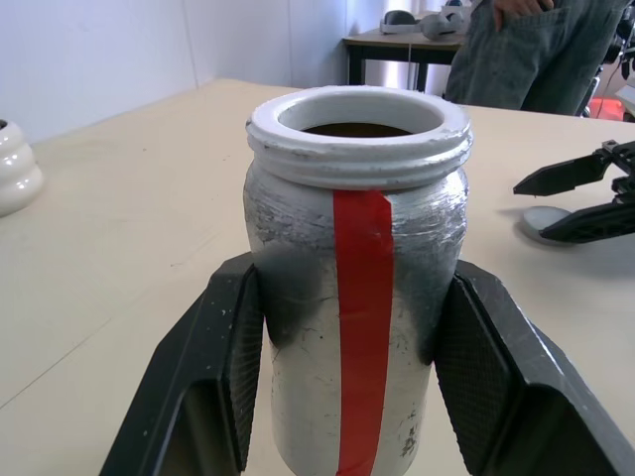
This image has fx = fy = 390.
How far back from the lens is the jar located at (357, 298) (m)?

0.068 m.

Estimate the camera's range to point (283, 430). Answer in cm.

9.7 cm.

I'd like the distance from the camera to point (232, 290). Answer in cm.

7.3 cm.

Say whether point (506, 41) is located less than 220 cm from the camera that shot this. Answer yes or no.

Yes.

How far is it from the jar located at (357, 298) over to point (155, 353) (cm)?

3.5 cm.

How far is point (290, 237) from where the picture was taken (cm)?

6.7 cm.

